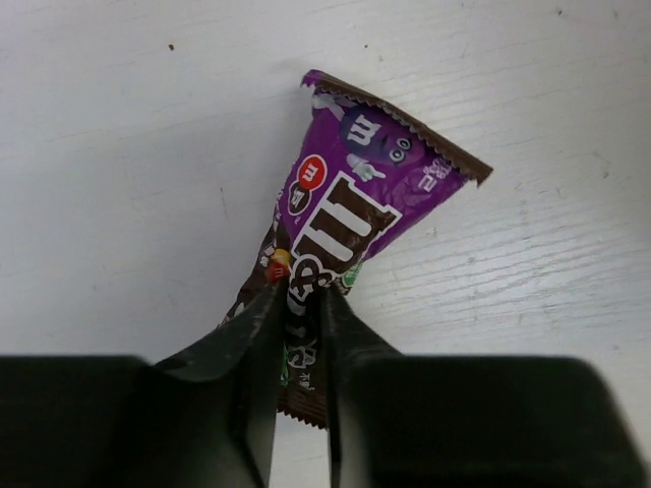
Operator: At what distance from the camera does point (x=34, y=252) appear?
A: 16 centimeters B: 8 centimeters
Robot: A
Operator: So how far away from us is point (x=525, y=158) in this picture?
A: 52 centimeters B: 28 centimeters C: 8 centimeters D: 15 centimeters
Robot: D
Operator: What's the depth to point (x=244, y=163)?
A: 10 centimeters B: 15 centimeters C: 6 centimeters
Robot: B
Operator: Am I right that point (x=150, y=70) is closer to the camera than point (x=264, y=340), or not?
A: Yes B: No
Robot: B
